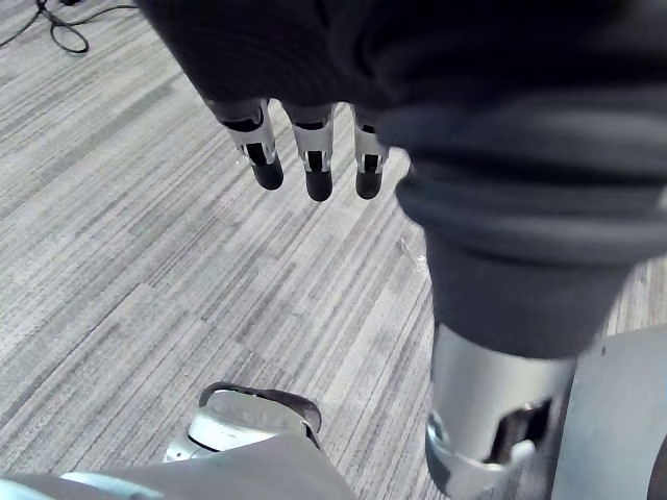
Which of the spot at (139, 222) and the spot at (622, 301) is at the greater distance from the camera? spot at (622, 301)
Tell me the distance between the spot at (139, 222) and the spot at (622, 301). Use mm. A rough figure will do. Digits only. 1082
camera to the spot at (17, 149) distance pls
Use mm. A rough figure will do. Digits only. 588
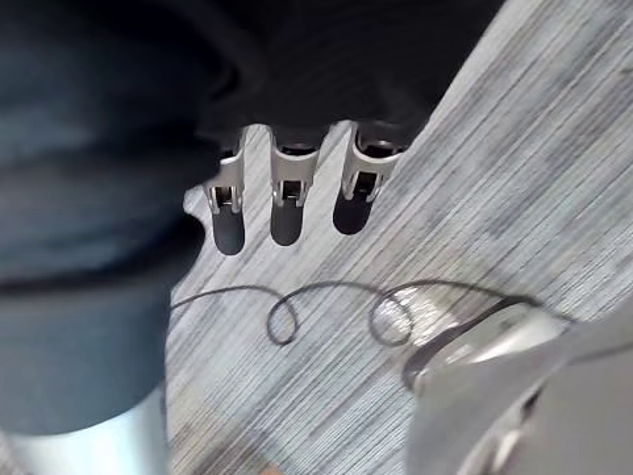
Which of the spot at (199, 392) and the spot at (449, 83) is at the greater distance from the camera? spot at (199, 392)
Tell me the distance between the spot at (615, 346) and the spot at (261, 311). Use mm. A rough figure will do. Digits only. 534
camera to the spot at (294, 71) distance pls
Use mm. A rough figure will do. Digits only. 66
